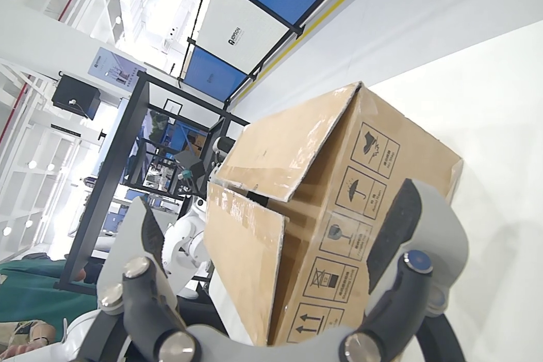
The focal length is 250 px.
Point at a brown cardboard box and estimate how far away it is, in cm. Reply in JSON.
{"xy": [331, 160], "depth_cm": 20.6}
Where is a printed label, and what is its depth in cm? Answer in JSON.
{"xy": [313, 319], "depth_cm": 20.6}
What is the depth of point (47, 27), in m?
2.637
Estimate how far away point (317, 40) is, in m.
2.464
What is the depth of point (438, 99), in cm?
32.7
